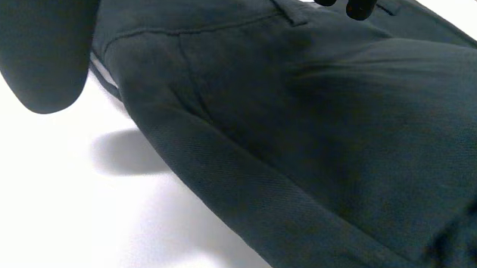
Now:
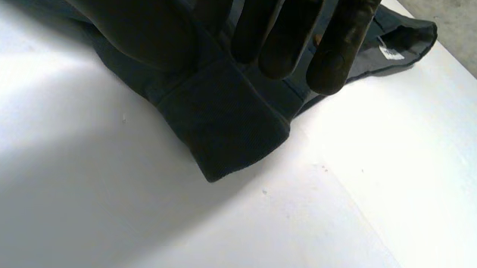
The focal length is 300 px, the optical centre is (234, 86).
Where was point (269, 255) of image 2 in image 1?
out of view
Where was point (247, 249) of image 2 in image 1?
out of view
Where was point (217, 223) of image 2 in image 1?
out of view
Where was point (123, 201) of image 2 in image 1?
out of view
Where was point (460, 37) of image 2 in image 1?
out of view
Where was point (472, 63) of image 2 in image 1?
out of view
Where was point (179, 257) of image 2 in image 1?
out of view
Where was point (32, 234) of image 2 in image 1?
out of view
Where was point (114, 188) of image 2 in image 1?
out of view
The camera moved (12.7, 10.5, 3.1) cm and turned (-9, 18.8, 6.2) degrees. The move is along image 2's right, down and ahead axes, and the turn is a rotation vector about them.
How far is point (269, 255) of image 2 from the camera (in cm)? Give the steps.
Same point in image 1: out of view, so can't triangulate
Depth by eye: about 22.4 cm
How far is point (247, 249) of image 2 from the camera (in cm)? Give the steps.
Same point in image 1: out of view, so can't triangulate
Depth by eye: about 22.1 cm
